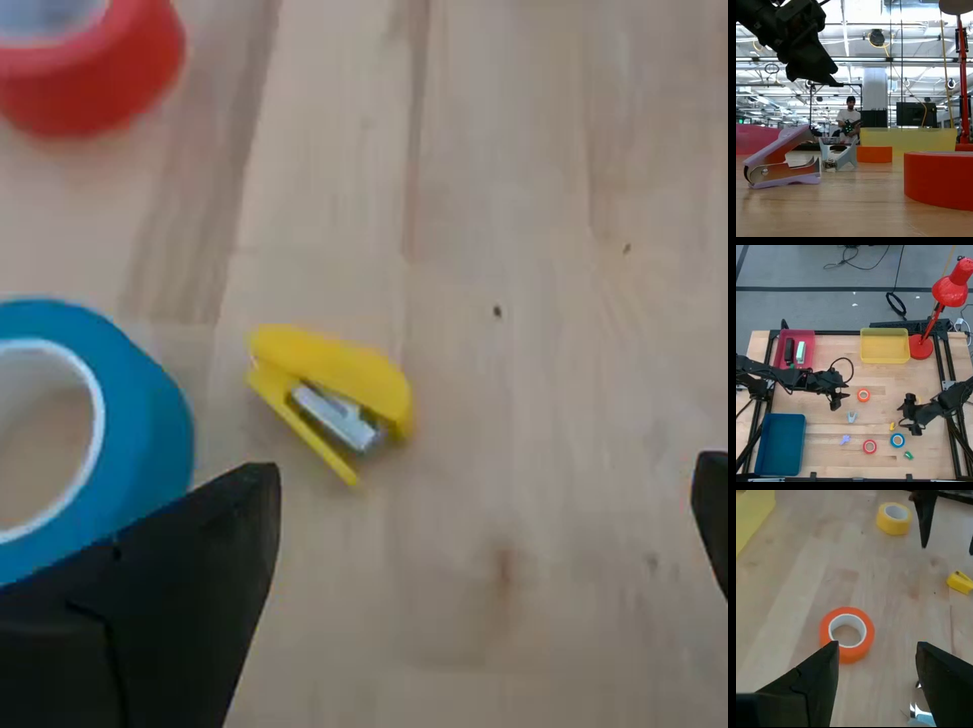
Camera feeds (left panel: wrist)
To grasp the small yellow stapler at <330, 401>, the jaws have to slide left.
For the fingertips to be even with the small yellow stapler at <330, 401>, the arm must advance 1.3 inches.
